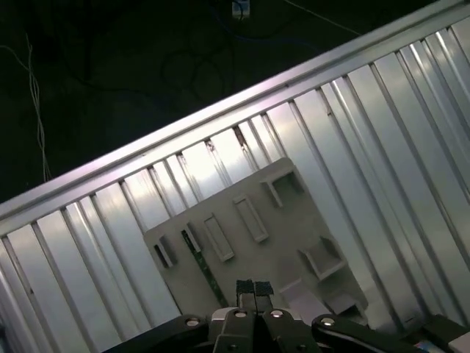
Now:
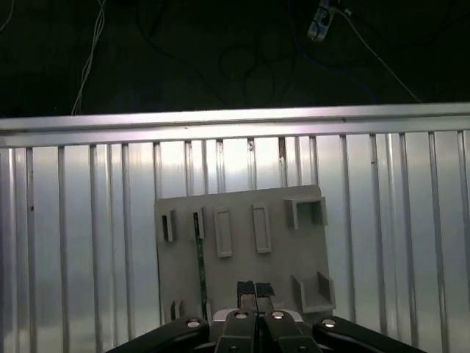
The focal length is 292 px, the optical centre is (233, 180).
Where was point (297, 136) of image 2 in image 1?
[248, 119]
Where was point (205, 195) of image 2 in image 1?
[187, 209]
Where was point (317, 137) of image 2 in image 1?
[268, 112]
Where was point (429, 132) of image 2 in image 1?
[370, 64]
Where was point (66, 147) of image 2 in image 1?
[38, 221]
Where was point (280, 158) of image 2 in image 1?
[243, 146]
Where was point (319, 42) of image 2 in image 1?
[246, 18]
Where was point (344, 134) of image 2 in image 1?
[292, 98]
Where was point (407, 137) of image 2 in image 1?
[351, 77]
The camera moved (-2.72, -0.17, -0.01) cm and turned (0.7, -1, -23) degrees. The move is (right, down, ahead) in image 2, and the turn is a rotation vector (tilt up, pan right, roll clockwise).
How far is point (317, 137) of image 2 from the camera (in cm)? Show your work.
In image 1: (268, 112)
Lens distortion: small
Without the rotation = (268, 112) rotated by (-0.7, 1, 23) degrees = (296, 136)
Parallax in x = 296 - 317 = -21 px
Pixels from centre = 296 - 233 = 63 px
Depth = (focal length · move right - pixels from centre · move ahead) / parallax = (292 · (-2.72) - 63 · (-0.01)) / (-21) = (-794.24 - (-0.63)) / (-21) = -793.61 / (-21) = 37.8 cm
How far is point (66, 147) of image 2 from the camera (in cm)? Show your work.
In image 1: (38, 221)
Lens distortion: small
Without the rotation = (38, 221) rotated by (-0.7, 1, 23) degrees = (44, 146)
Parallax in x = 44 - 66 = -22 px
Pixels from centre = 44 - 233 = -189 px
Depth = (focal length · move right - pixels from centre · move ahead) / parallax = (292 · (-2.72) - (-189) · (-0.01)) / (-22) = (-794.24 - 1.89) / (-22) = -796.13 / (-22) = 36.2 cm
